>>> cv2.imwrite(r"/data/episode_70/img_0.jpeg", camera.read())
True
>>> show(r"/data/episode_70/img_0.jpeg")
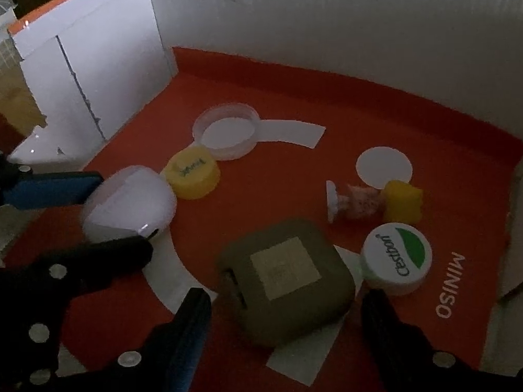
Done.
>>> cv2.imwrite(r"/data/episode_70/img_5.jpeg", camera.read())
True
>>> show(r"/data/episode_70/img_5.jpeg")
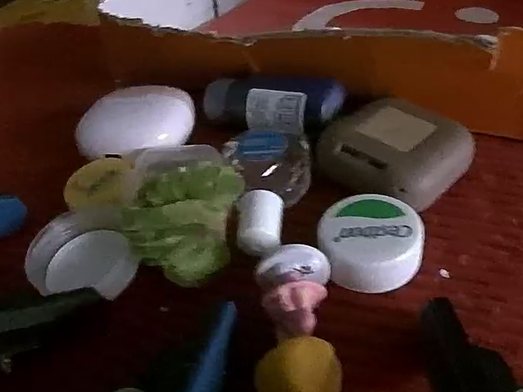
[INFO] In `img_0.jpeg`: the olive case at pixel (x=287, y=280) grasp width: 48 mm
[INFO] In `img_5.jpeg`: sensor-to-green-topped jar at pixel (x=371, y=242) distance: 134 mm
